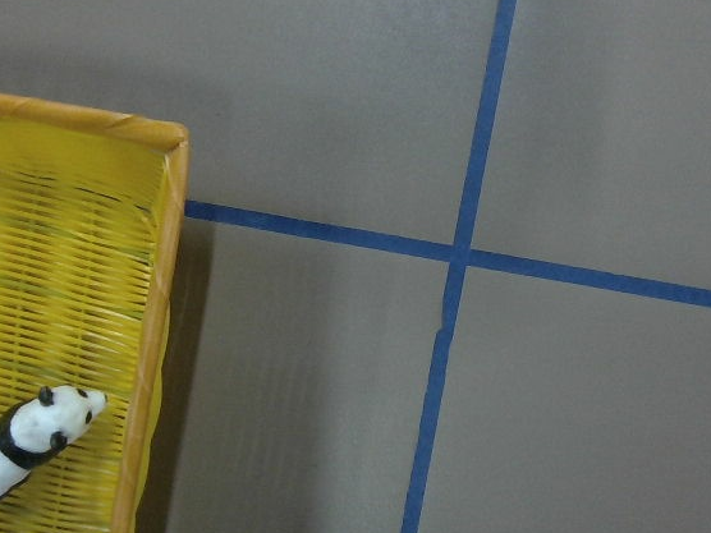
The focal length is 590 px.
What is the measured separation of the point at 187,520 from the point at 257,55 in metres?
0.280

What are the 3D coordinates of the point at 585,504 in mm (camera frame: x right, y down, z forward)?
(136, 141, 347)

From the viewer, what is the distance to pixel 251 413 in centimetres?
35.5

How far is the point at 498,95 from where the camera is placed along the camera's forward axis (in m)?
0.339

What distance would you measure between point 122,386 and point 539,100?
0.965 ft

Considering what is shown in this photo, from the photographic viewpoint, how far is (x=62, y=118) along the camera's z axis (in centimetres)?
28.2

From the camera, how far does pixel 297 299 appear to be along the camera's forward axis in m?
0.350

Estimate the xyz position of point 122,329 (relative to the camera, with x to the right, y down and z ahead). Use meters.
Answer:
(-0.135, 0.036, 0.347)

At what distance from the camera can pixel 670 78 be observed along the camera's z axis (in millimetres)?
333

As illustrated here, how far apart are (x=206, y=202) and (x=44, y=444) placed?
0.501 feet

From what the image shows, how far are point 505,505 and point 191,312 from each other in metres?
0.219

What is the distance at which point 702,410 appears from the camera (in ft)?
1.119

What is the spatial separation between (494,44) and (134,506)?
0.313 metres

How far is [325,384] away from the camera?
35.2cm

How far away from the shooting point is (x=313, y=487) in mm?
355

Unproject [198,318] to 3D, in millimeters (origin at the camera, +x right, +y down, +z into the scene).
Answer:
(-93, 31, 354)

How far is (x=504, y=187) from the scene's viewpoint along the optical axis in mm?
342
